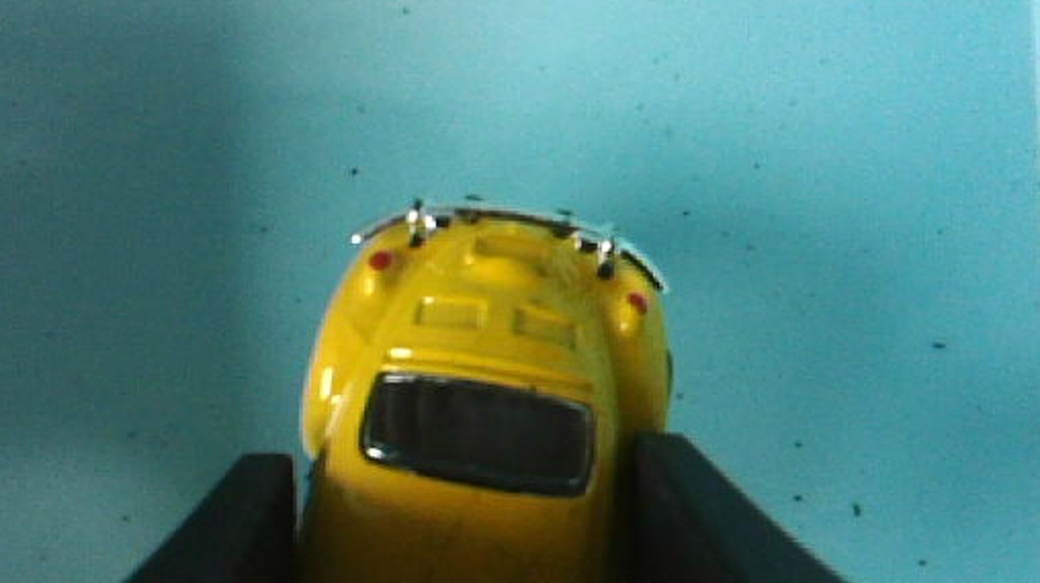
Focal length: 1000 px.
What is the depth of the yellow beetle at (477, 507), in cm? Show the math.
Real span ≈ 3.5 cm
Edges: (310, 489), (626, 523)
Span in pixels = √((626 − 310)² + (523 − 489)²) = 318 px
Distance = focal length × real span ÷ span in pixels = 1000 × 3.5 ÷ 318 = 11.0 cm
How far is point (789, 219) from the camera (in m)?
0.169
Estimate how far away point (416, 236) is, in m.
0.123
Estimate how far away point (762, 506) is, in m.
0.168
